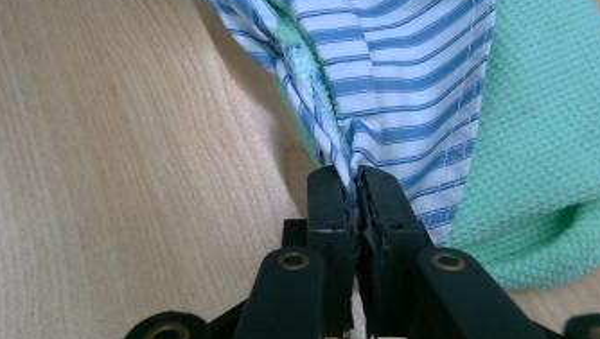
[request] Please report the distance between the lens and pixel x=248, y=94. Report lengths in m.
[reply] about 0.134 meters
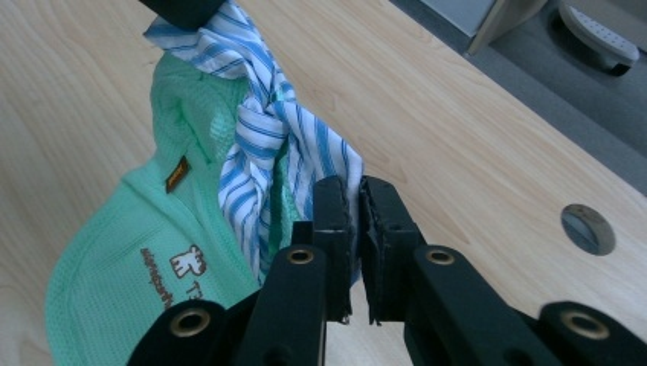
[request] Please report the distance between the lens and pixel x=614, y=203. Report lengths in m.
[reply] about 0.308 meters
